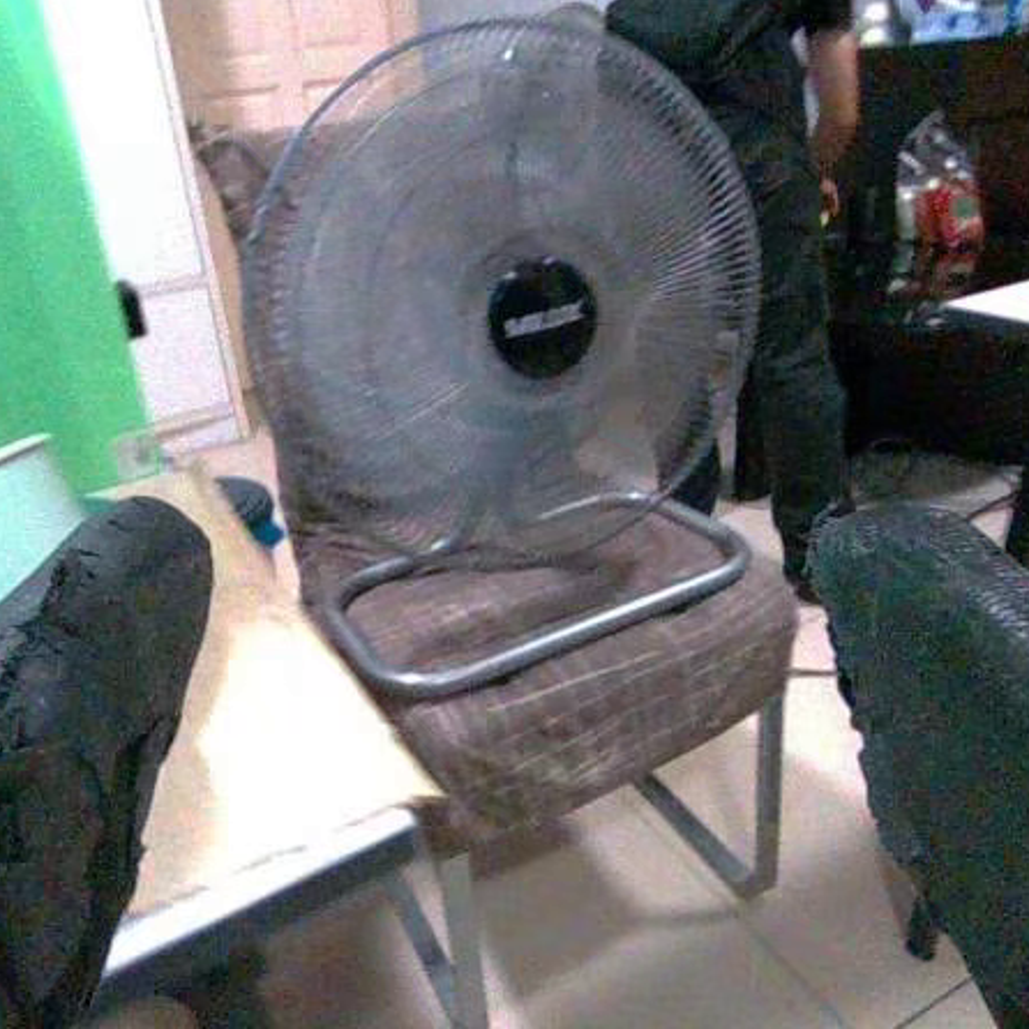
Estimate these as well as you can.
1. Estimate the fan's real width, not how big it looks in the image. Reply in plain English.
The estimated width of the fan is 41.1 centimetres.
